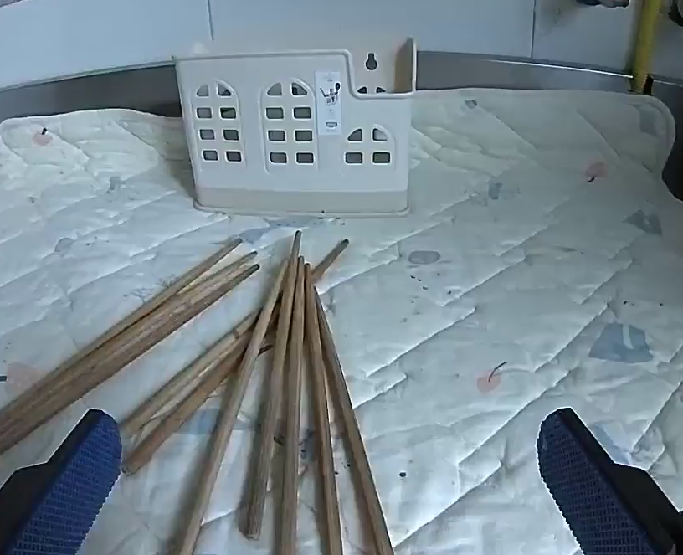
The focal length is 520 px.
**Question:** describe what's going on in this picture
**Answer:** a bunch of thin wooden sticks that look like chopsticks are spread out on a pale quilted mat with little printed shapes. a cream plastic basket with window-like cutouts stands behind them near a tiled wall. two dark blue textured gripper fingers poke in at the bottom corners.

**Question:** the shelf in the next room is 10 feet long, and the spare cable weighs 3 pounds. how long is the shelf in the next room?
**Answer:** the shelf in the next room is 10 feet long.

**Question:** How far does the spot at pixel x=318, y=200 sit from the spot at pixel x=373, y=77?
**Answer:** Roughly 11.7 cm.

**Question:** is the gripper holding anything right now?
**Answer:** no, it's empty

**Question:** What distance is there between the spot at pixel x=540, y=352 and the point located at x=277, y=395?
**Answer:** Roughly 15.7 cm.

